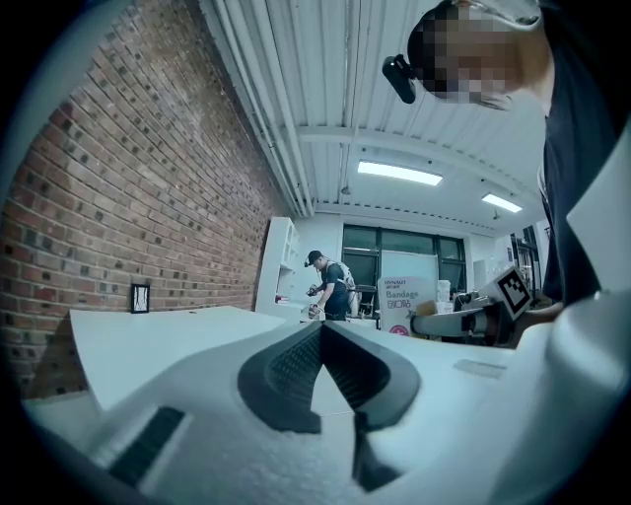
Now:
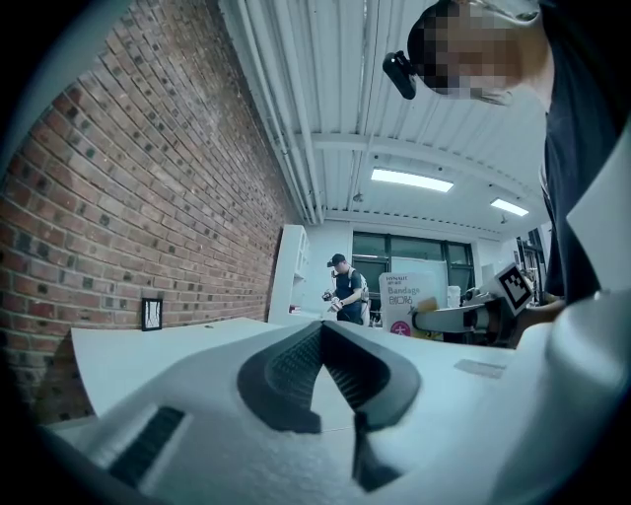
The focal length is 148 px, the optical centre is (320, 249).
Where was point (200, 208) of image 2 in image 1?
[184, 202]
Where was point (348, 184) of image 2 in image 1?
[337, 177]
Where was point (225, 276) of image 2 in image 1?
[209, 266]
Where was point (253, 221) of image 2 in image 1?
[238, 213]
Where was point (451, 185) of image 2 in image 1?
[440, 179]
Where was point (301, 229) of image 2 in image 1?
[288, 221]
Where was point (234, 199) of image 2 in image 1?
[217, 193]
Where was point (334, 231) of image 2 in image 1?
[325, 223]
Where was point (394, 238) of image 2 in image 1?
[385, 231]
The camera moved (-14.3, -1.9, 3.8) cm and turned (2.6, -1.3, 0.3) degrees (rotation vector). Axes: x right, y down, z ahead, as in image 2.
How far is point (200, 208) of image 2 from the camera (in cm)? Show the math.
In image 1: (184, 202)
Lens distortion: too large to triangulate
Depth by eye ≈ 73.5 cm
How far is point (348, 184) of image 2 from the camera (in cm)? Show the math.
In image 1: (337, 177)
Lens distortion: small
Corrected for the turn = (337, 177) rotated by (-2.6, 1.3, -0.3) degrees = (340, 185)
Parallax in x = 340 - 348 = -8 px, too small to triangulate
Depth by eye ≈ 255.8 cm
